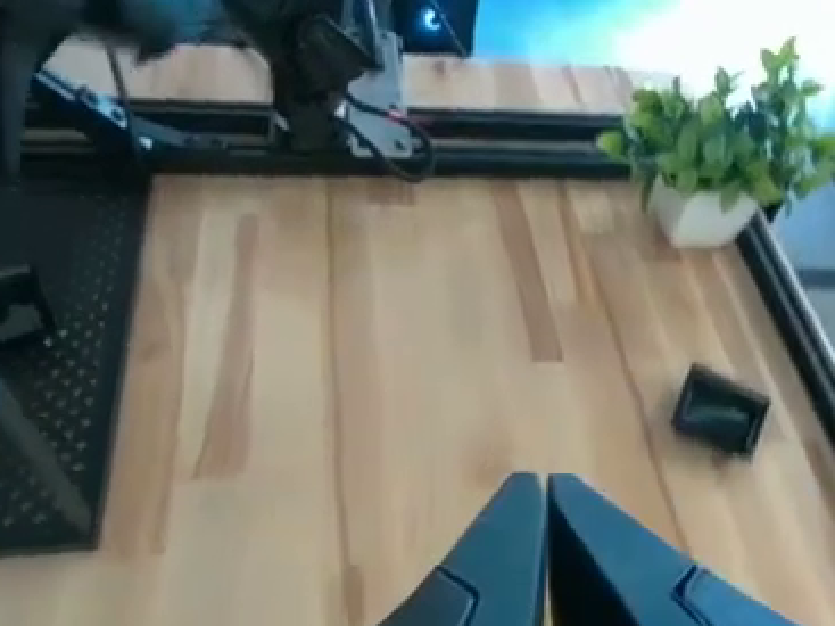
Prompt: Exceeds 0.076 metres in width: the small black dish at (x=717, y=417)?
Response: No

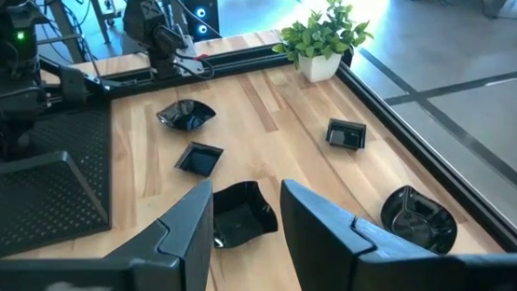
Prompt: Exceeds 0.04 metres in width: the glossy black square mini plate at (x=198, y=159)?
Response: Yes

